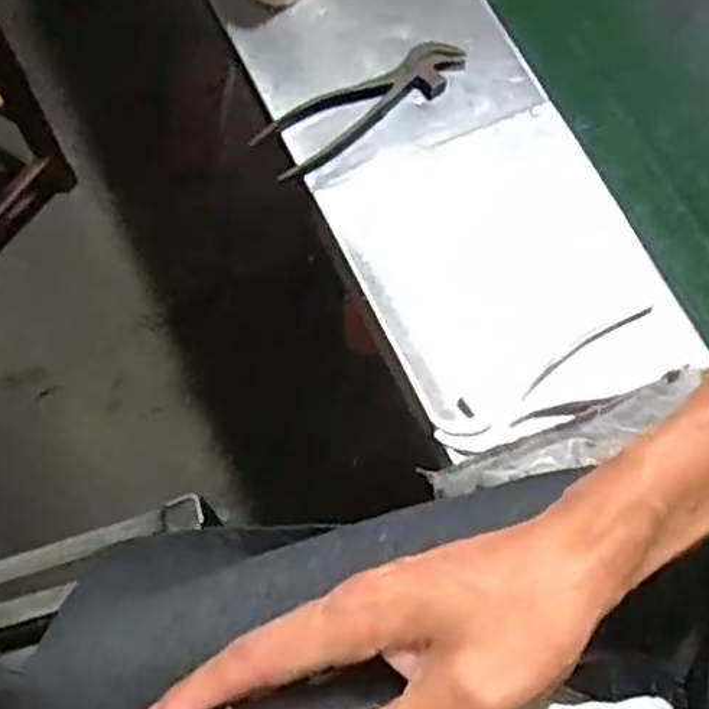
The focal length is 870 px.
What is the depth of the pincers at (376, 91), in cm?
72.8
